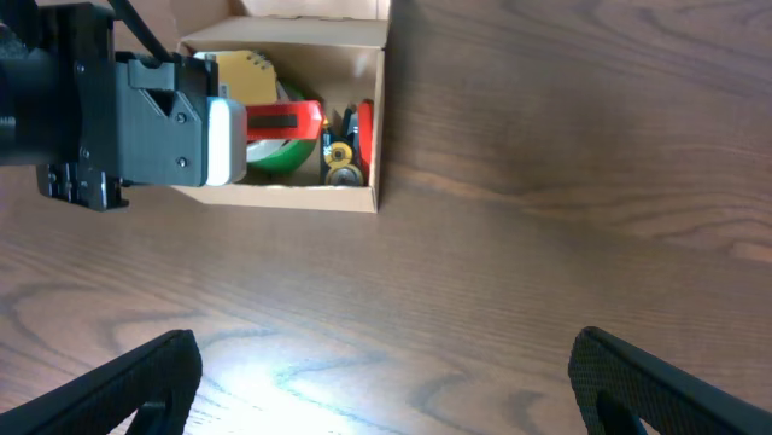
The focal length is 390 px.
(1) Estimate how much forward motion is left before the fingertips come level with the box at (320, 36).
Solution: I'd say 35.1 centimetres.
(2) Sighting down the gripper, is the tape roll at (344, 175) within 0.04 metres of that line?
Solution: no
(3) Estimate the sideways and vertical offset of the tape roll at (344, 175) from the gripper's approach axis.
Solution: It's 4.1 centimetres left and 5.8 centimetres down.
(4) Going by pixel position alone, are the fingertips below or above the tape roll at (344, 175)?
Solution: The fingertips appear below the tape roll at (344, 175) in the photo.
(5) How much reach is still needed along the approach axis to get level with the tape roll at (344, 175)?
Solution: Around 31.1 centimetres forward.
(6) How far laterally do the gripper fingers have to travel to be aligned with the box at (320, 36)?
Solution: About 6.4 centimetres left.
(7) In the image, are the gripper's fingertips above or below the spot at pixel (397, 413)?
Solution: In the image, the gripper's fingertips are above the spot at pixel (397, 413).
